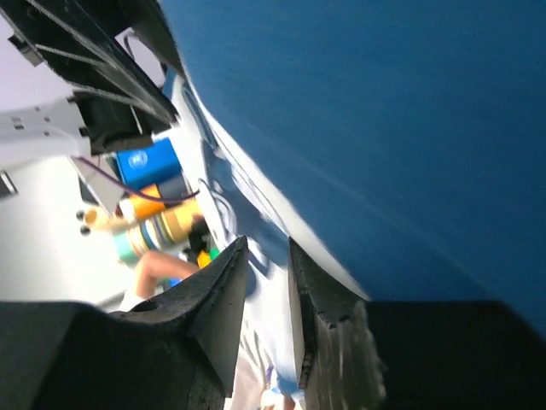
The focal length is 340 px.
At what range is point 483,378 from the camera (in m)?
0.029

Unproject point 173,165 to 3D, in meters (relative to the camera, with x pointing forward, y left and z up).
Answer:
(2.782, 0.881, 0.314)

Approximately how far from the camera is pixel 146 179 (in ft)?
9.018

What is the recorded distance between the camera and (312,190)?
11.0 cm

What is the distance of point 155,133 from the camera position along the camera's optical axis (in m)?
0.486

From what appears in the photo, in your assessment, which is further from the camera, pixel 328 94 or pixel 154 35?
pixel 154 35

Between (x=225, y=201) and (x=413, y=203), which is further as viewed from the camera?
(x=225, y=201)

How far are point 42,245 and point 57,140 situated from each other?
2.672 meters

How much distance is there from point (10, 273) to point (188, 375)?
3187 millimetres

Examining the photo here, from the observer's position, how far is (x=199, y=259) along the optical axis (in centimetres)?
238.3

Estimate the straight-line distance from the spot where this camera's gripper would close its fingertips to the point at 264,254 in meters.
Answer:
0.015

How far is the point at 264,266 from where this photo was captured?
165 mm

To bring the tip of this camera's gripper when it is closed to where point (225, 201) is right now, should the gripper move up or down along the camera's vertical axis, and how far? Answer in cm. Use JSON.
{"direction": "up", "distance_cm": 2.0}

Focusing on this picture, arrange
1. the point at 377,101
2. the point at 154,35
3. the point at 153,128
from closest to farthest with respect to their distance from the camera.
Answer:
the point at 377,101 → the point at 154,35 → the point at 153,128

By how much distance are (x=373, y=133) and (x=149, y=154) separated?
2.930 meters

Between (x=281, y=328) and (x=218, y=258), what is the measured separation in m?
0.071

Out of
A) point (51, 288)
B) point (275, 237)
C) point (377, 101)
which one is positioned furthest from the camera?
point (51, 288)

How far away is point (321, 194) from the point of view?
0.107 metres

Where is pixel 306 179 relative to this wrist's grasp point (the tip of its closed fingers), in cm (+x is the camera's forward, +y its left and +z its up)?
(-3.8, -1.4, 2.6)

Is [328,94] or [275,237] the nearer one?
[328,94]

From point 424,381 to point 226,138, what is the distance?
0.126 m

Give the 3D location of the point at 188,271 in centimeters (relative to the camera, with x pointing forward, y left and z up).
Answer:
(122.6, 33.2, -24.8)

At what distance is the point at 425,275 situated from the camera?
0.080m

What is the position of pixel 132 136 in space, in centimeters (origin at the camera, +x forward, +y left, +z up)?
(46.5, 20.5, 9.3)

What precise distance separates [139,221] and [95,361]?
2.852 meters

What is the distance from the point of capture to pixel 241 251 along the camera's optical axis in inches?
5.09

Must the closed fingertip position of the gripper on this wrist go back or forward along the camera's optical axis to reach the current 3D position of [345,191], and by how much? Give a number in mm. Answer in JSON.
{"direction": "back", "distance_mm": 53}
